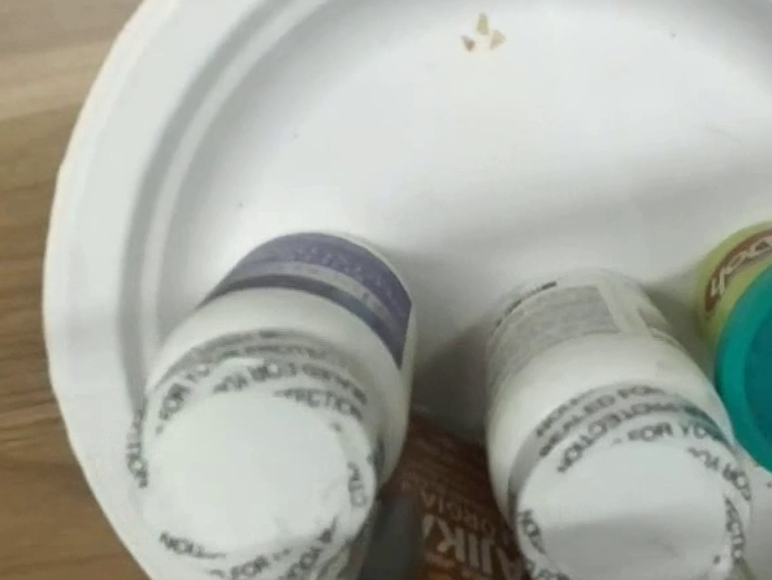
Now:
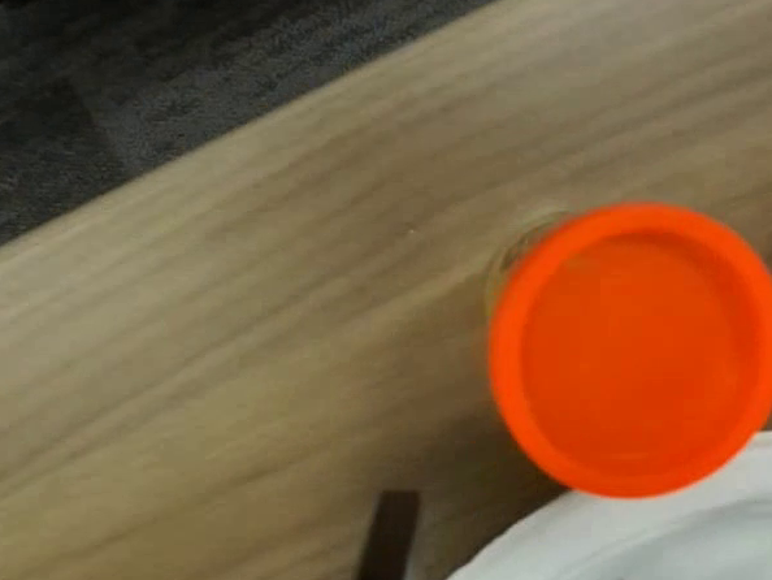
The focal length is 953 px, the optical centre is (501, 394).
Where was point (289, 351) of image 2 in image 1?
out of view
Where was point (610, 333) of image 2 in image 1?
out of view
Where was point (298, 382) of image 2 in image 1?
out of view
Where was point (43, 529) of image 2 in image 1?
out of view
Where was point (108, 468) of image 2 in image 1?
out of view
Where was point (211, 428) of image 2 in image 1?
out of view
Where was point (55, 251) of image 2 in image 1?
out of view
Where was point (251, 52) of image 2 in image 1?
out of view
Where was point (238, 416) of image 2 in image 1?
out of view
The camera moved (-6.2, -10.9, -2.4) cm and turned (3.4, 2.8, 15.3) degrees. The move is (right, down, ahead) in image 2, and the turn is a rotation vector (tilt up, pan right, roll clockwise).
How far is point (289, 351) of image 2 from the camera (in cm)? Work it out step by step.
Match in image 1: out of view, so can't triangulate
Depth: about 20.4 cm
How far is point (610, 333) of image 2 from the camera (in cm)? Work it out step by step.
Match in image 1: out of view, so can't triangulate
Depth: about 16.1 cm
